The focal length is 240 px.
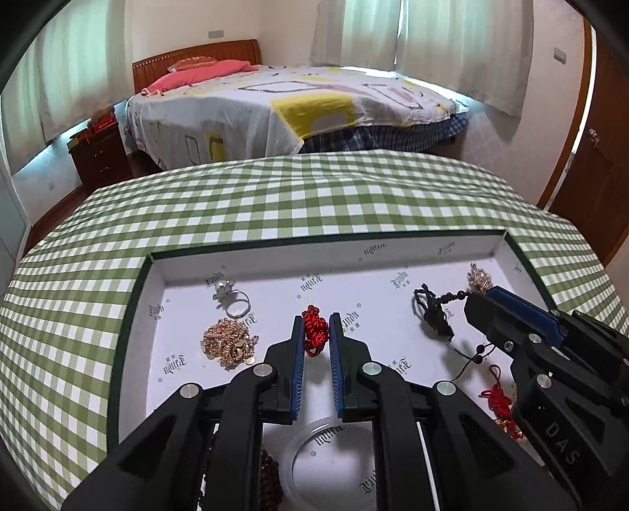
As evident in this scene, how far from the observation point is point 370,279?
189 mm

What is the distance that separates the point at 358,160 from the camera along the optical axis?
0.371 m

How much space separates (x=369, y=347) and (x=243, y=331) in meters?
0.085

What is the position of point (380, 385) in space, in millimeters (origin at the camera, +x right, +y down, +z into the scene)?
(20, 40, 70)

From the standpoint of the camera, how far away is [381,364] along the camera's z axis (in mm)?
81

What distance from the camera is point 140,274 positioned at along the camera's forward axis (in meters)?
0.141

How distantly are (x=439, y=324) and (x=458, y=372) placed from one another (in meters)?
0.039

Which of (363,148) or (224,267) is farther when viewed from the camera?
(363,148)

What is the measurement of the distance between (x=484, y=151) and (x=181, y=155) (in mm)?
1717

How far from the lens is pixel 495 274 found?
0.647ft

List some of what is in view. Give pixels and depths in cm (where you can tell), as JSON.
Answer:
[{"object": "black knotted cord", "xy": [433, 311]}, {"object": "shallow white box", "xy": [275, 258], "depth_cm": 17.6}, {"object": "green checked cloth", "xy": [315, 197], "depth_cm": 25.7}, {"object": "silver ring", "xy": [238, 305]}, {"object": "clear bangle", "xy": [315, 452]}, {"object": "bed", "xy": [295, 102], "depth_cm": 38.5}]

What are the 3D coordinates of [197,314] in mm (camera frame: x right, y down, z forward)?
(-90, 38, 161)

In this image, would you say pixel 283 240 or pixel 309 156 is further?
pixel 309 156

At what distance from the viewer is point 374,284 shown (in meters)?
0.186

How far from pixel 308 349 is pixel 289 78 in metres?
0.929

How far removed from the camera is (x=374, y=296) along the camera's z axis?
179 millimetres

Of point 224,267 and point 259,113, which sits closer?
point 224,267

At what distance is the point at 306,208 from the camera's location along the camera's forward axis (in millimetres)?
249
